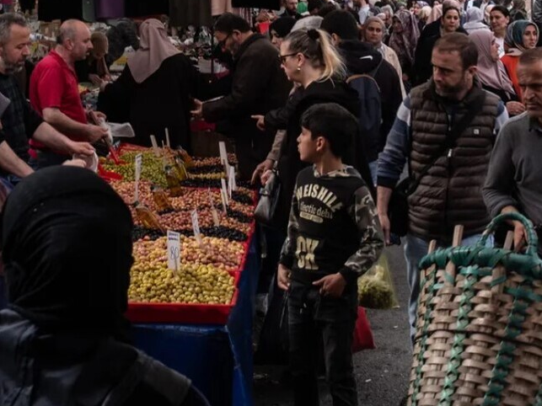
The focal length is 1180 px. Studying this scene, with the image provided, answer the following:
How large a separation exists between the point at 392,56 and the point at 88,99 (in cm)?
297

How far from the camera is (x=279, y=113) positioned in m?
7.69

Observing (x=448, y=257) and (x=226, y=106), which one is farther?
(x=226, y=106)

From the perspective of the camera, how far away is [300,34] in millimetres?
6794

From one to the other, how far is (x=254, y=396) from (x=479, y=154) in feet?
6.62

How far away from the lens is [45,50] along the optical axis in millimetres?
12075

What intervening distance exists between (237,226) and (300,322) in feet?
6.17

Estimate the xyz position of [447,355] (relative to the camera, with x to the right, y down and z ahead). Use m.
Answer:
(0.56, 0.48, 3.79)

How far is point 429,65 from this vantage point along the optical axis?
14.2 metres

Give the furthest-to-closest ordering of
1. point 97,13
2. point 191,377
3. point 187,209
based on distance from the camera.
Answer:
point 97,13, point 187,209, point 191,377

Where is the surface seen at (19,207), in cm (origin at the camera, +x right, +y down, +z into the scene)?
(-49, 1, 227)

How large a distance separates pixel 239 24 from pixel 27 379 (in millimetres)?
7939

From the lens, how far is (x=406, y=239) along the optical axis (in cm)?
641

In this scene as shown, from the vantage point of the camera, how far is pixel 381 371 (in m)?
7.27

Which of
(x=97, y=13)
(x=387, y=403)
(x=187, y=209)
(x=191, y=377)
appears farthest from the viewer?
(x=97, y=13)

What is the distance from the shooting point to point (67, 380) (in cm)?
220

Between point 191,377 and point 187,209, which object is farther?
point 187,209

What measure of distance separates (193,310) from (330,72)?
1893mm

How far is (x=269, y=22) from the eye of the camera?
1640 cm

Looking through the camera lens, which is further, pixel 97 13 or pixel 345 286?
pixel 97 13

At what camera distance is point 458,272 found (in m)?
3.83

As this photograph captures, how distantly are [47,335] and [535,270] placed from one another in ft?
6.36

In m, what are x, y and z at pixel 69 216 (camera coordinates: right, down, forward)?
(-0.38, 0.02, 2.22)
